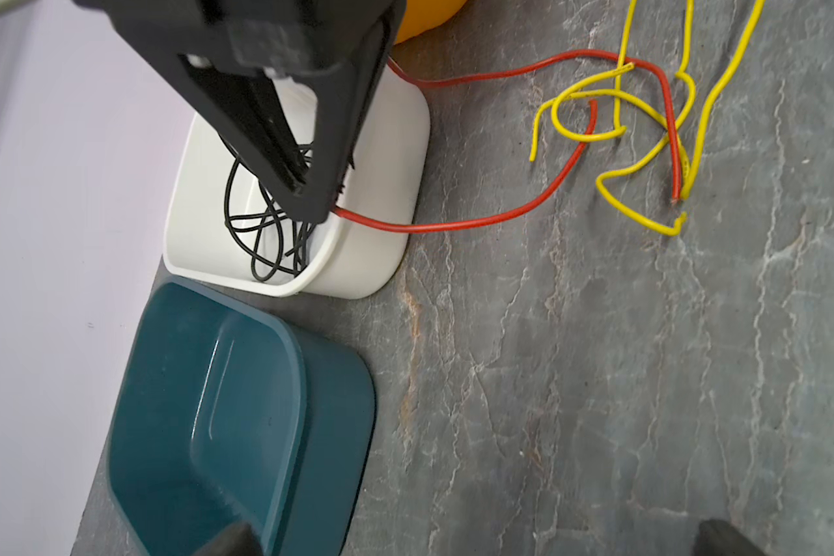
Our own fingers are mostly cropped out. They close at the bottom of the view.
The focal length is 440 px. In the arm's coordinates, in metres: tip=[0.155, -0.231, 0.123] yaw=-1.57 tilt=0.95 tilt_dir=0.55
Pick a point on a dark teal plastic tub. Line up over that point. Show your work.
Dark teal plastic tub: at (240, 435)
Where the gripper would land: (624, 501)
Offset right in the image ≈ -0.305 m
Offset up in the image ≈ 0.029 m
Image right, in the arm's axes = (cos(yaw), sin(yaw)) = (cos(-1.57), sin(-1.57)) = (0.001, -1.000)
Image up, in the arm's axes = (-sin(yaw), cos(yaw)) = (1.000, 0.001)
Move = offset right * image right + offset up * image up = -0.305 * (0.001, -1.000) + 0.029 * (1.000, 0.001) = (0.029, 0.305) m
Goal = tip + move = (0.155, -0.231) + (0.029, 0.305) = (0.184, 0.074) m
Length of the move = sqrt(0.029^2 + 0.305^2) = 0.306 m
Lined up to begin with (within 0.02 m)? 0.306 >= 0.02, so no
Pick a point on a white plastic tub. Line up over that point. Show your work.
White plastic tub: at (353, 253)
Where the gripper would land: (624, 501)
Offset right in the image ≈ -0.122 m
Offset up in the image ≈ 0.117 m
Image right, in the arm's axes = (cos(yaw), sin(yaw)) = (cos(-1.57), sin(-1.57)) = (0.001, -1.000)
Image up, in the arm's axes = (-sin(yaw), cos(yaw)) = (1.000, 0.001)
Move = offset right * image right + offset up * image up = -0.122 * (0.001, -1.000) + 0.117 * (1.000, 0.001) = (0.117, 0.122) m
Goal = tip + move = (0.155, -0.231) + (0.117, 0.122) = (0.272, -0.109) m
Length of the move = sqrt(0.117^2 + 0.122^2) = 0.169 m
Lined up to begin with (within 0.02 m)? 0.169 >= 0.02, so no
